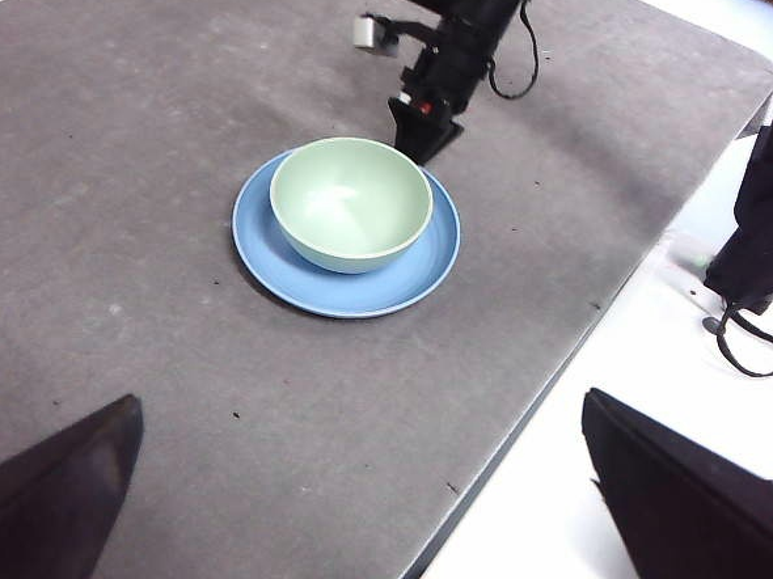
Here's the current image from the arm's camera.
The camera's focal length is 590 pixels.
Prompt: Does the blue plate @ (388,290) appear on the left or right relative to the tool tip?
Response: right

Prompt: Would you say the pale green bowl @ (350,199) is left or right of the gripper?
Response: left

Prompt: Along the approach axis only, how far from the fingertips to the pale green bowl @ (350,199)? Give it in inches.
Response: 17.4

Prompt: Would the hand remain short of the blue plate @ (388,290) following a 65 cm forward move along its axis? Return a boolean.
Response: False

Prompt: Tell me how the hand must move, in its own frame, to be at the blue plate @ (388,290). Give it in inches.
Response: 0.7 right, 5.0 down and 14.2 forward

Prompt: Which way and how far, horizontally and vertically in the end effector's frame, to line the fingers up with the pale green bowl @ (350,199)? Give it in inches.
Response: 0.6 left and 2.6 down

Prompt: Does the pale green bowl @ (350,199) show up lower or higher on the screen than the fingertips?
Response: Higher

